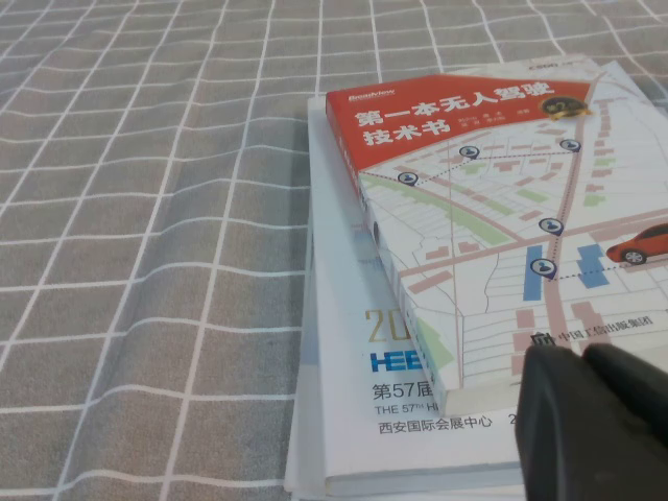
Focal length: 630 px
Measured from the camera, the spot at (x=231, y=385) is 27.4 cm away.
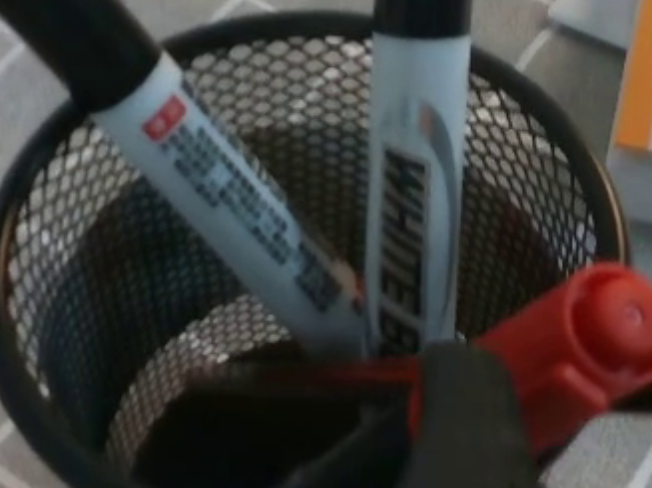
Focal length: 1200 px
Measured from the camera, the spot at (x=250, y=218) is 20.2 cm away.
